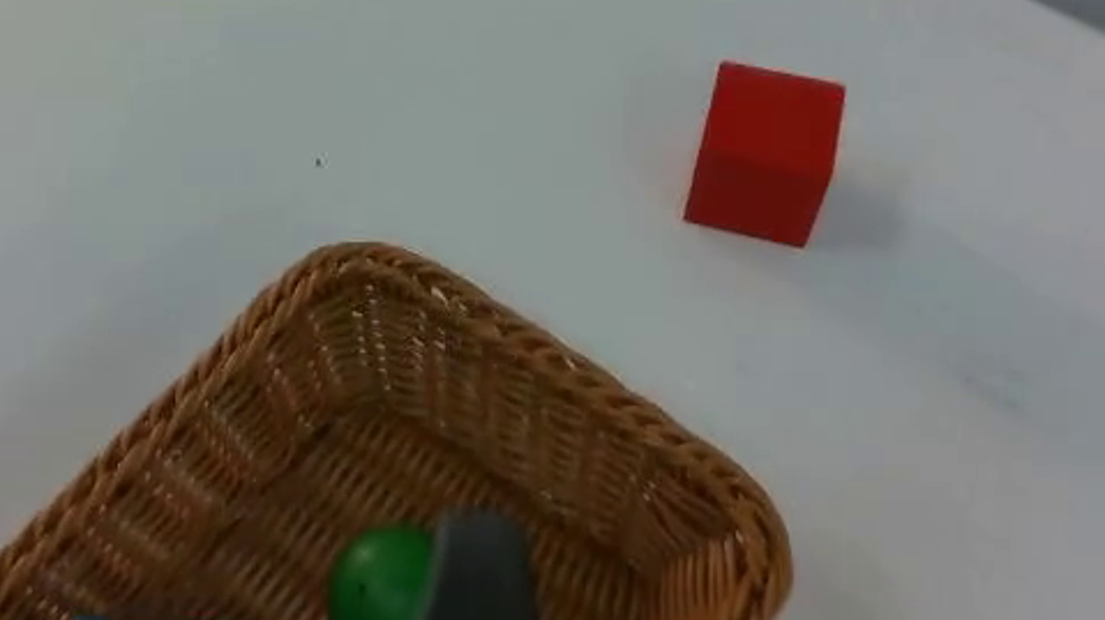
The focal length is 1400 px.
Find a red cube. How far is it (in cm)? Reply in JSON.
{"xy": [769, 146], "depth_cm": 54.0}
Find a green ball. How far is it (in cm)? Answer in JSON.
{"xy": [379, 577], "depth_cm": 43.4}
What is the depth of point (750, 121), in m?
0.548
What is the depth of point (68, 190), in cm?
59.5
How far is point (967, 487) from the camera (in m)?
0.506
